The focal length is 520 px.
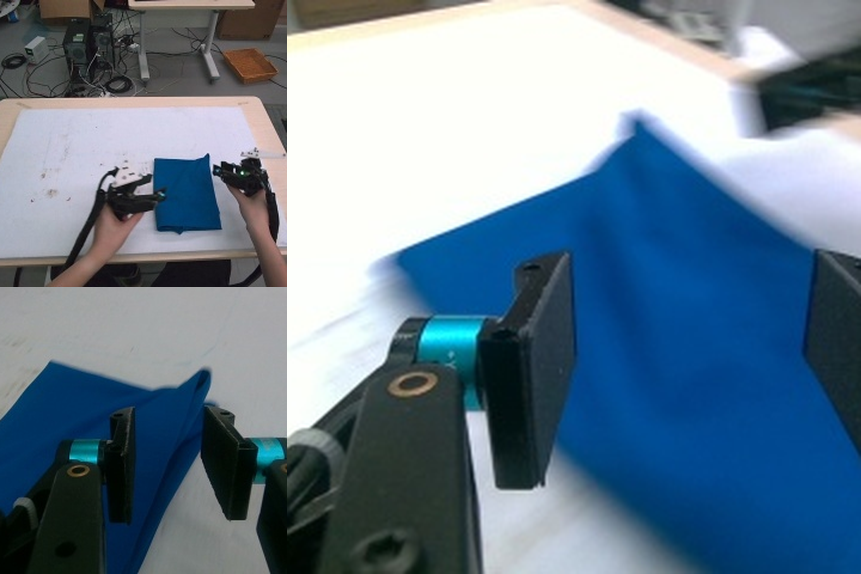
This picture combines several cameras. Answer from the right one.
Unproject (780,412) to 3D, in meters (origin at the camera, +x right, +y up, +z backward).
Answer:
(0.083, -0.051, -0.199)

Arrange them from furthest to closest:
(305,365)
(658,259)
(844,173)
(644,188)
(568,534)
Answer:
(844,173), (644,188), (658,259), (305,365), (568,534)

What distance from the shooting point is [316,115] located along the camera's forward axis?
337mm

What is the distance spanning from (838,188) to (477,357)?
32.4cm

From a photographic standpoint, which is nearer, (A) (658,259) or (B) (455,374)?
(B) (455,374)

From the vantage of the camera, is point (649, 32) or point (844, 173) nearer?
point (844, 173)

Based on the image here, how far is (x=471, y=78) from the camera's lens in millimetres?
395

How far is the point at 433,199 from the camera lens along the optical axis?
0.945 feet

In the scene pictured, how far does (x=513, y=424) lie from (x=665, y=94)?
1.247ft

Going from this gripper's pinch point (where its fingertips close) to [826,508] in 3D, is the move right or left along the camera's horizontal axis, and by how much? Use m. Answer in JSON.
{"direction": "right", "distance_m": 0.064}

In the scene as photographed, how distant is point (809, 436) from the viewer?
0.629ft

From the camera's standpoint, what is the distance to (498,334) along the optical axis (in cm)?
8.0

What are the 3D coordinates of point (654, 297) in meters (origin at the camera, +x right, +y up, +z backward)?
(0.038, -0.005, -0.241)

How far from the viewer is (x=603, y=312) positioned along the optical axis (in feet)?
0.767

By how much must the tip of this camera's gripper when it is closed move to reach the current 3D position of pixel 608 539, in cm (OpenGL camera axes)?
(-1.4, -7.9, -5.7)

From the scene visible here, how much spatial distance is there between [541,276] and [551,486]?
106mm

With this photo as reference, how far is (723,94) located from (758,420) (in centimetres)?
31.3

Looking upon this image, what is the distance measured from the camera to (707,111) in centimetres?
39.3

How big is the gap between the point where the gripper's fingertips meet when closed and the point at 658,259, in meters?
0.149

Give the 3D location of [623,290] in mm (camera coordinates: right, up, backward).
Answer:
(24, -2, -243)

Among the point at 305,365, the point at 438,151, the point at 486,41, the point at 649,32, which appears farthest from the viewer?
the point at 649,32

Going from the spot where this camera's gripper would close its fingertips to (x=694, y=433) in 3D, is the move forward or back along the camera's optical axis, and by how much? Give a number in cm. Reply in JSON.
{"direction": "forward", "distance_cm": 8.3}

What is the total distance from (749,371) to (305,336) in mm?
180

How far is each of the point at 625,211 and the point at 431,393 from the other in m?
0.217

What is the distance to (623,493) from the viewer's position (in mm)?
176

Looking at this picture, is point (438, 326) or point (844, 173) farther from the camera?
point (844, 173)

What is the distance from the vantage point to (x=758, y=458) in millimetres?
185
